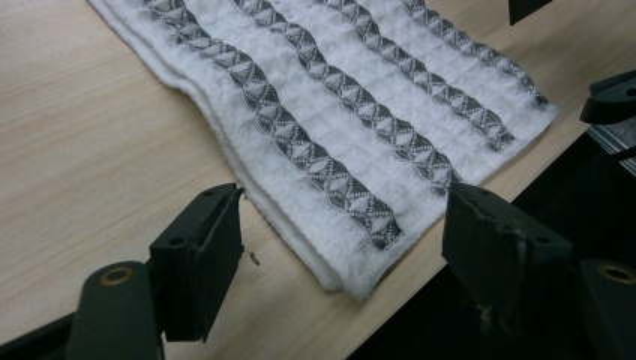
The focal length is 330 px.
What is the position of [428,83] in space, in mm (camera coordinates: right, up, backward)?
(52, 46, -153)

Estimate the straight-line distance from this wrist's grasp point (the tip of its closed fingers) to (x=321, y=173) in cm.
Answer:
1.7

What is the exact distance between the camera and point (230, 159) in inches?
4.79

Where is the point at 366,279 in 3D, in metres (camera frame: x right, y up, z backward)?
(0.016, -0.033, -0.108)

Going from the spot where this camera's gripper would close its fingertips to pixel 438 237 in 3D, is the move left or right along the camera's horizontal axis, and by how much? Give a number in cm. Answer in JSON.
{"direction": "right", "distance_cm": 3.6}

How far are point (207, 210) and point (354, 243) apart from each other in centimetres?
5.5

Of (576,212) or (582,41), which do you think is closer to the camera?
(576,212)

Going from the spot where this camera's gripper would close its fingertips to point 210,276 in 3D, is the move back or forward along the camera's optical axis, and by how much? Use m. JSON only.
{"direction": "back", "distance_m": 0.043}

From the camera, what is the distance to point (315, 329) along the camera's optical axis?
3.99 inches

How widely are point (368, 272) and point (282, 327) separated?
0.033m

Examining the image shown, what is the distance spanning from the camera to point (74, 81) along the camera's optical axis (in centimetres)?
12.8

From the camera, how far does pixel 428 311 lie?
0.111 metres

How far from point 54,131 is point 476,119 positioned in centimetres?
17.0

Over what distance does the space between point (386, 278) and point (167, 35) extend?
0.444 feet

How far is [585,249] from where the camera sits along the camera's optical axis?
0.443 ft

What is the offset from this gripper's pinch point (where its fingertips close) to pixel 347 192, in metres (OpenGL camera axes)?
(0.001, 0.003, -0.007)

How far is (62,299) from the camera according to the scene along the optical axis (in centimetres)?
9.4

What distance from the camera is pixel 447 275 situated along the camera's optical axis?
0.384 feet

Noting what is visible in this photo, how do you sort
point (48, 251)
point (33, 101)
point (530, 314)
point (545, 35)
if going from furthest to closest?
point (545, 35), point (33, 101), point (48, 251), point (530, 314)

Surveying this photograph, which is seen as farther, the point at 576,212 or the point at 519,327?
the point at 576,212

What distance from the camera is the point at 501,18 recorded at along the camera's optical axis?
195 millimetres

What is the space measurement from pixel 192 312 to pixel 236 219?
30 millimetres

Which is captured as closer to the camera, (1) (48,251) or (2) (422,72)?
(1) (48,251)

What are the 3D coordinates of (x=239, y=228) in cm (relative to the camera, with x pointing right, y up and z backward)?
(-2.2, -1.4, -9.1)

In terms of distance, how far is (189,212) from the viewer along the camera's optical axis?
74 millimetres

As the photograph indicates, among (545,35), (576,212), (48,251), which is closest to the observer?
(48,251)

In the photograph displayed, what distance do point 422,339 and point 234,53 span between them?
5.13 inches
